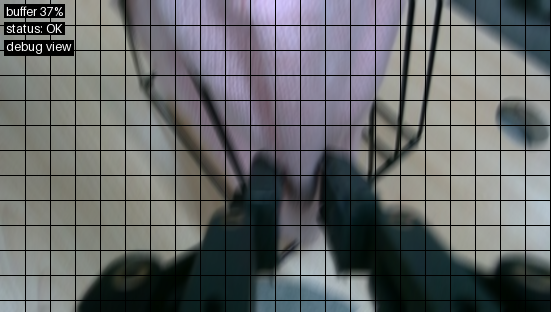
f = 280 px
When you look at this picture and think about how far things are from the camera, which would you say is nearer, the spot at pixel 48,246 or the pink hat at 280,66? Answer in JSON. {"estimate": "pink hat at 280,66"}
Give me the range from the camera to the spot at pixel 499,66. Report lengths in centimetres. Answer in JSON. {"estimate_cm": 29.5}
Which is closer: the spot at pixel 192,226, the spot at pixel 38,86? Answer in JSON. {"estimate": "spot at pixel 192,226"}
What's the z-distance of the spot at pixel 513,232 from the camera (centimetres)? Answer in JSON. {"estimate_cm": 21.7}
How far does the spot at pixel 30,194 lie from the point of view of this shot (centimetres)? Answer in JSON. {"estimate_cm": 20.1}
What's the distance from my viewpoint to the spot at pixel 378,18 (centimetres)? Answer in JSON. {"estimate_cm": 10.4}
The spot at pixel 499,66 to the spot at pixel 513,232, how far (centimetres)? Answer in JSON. {"estimate_cm": 17.9}
